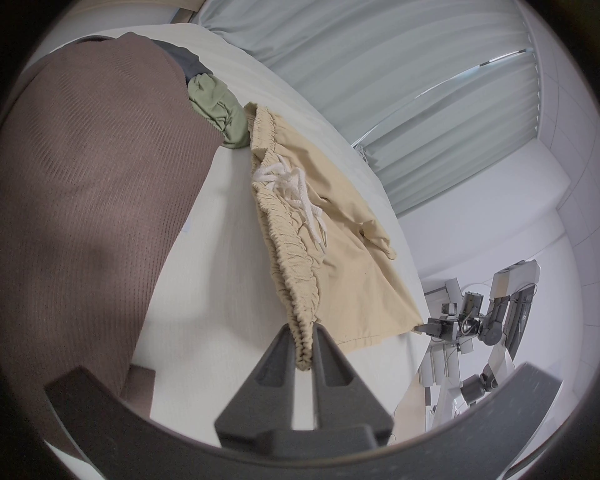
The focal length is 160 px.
Input: Need depth of the surface at <352, 309> from the camera. [centimetres]
Output: 20 centimeters.
Input: How much distance lies between the surface at <421, 250> and the surface at <352, 309>, point to point in centimetres?
Output: 212 centimeters.
Input: What's nearer the camera in this picture, the surface at <271, 146> or the surface at <153, 210>?
Output: The surface at <153, 210>.
Input: The surface at <211, 170> is how far from the camera in centimetres?
Output: 16 centimeters.
Input: What is the depth value of the surface at <438, 179> in centimetres?
Output: 143 centimeters.
Input: Less than 260 centimeters between the lens and the surface at <421, 250>? Answer yes or no.
Output: Yes.
Input: Guess how far the surface at <420, 347> is from the lens. [centimetres]
Output: 46 centimeters.
